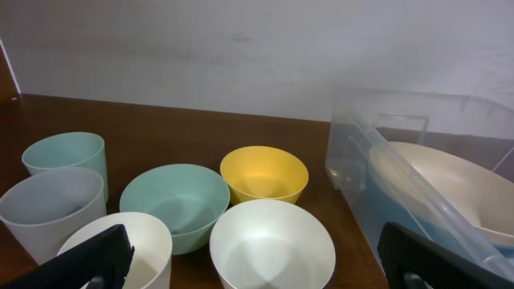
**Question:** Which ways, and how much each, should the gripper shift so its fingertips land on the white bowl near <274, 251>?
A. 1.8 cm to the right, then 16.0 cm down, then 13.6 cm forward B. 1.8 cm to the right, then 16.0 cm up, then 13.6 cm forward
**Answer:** A.

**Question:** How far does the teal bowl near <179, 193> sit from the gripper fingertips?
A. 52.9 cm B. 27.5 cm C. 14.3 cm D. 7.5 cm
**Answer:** B.

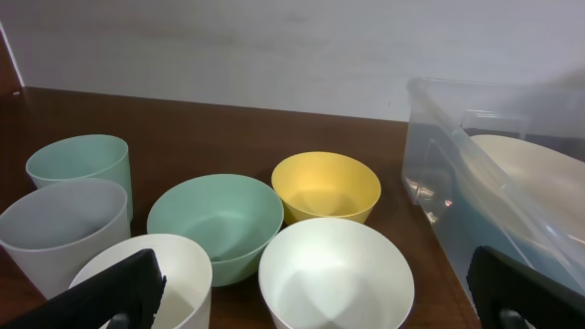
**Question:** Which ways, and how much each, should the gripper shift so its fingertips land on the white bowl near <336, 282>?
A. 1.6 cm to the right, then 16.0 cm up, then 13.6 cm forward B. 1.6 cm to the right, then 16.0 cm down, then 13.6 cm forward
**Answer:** B.

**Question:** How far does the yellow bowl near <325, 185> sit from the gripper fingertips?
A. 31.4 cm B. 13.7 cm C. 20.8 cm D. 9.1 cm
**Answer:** A.

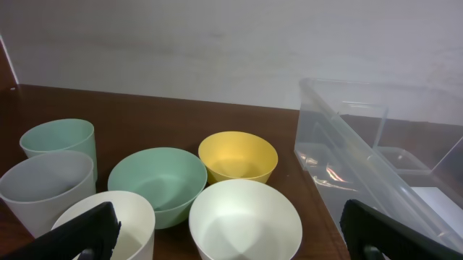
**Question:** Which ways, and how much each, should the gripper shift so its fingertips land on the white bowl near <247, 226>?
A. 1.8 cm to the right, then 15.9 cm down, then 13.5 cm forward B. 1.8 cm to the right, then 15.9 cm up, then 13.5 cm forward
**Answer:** A.

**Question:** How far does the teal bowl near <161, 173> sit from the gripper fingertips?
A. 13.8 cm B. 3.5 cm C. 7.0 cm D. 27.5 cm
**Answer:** D.

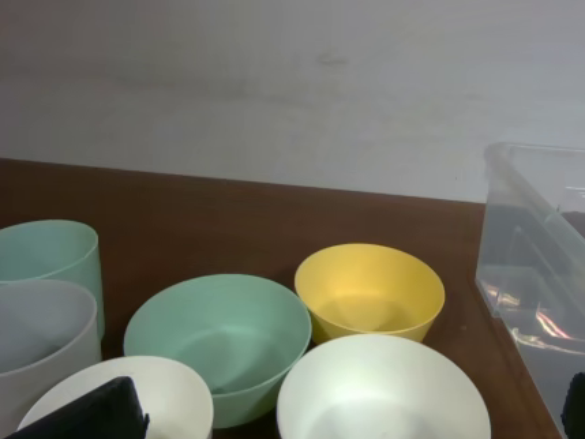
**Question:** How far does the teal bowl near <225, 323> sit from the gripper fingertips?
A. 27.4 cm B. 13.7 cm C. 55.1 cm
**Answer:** A.

